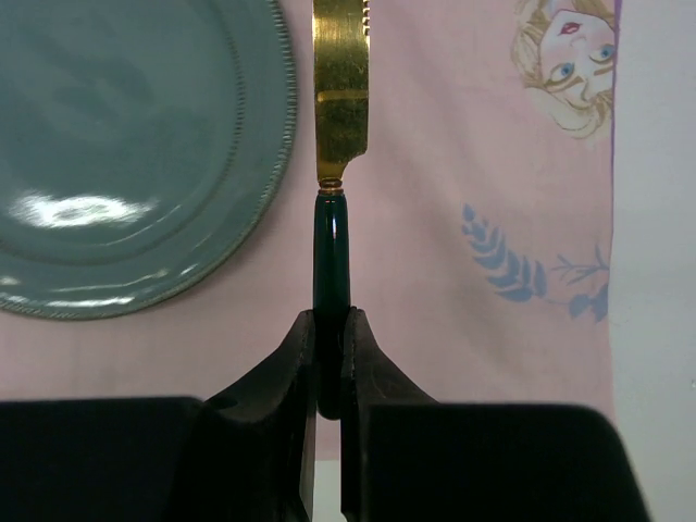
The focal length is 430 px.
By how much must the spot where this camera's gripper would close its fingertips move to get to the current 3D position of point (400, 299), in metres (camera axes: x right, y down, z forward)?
(0.033, 0.000, 0.084)

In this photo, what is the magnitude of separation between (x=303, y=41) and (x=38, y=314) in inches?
7.46

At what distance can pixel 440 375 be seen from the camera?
0.239m

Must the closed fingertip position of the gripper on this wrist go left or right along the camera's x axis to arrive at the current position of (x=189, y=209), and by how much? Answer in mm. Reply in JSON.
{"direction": "left", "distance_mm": 75}

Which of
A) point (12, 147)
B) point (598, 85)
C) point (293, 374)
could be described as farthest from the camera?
point (598, 85)

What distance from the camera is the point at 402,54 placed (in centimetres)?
22.0

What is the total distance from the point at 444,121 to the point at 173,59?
0.139 metres

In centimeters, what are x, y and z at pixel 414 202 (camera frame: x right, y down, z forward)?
(3.4, -3.3, 22.8)

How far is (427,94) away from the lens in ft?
0.733

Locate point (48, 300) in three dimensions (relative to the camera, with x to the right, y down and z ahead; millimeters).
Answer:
(-148, 18, 209)

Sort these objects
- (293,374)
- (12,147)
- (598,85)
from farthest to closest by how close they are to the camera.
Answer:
(598,85) → (12,147) → (293,374)

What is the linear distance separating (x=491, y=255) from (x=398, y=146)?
0.077 m

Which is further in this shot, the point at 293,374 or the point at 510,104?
the point at 510,104

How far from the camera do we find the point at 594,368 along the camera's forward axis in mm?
247

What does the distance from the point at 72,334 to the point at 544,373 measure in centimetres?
25.8

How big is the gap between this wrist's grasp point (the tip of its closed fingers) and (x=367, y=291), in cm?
8.3

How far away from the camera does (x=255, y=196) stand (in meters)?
0.211

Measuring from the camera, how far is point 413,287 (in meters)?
0.233

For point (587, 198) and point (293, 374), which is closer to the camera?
point (293, 374)

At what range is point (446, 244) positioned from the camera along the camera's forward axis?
23.2cm

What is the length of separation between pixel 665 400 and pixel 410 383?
254 millimetres

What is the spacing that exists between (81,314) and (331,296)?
0.152 meters

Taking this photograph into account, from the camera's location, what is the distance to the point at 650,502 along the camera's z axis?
10.32 inches

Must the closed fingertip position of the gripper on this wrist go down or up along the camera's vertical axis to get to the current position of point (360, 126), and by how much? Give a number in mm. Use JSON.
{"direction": "up", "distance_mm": 55}

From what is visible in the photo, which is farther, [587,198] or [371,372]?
[587,198]

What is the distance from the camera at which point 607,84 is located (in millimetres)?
232

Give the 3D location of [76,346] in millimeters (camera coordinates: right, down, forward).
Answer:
(-143, 43, 223)
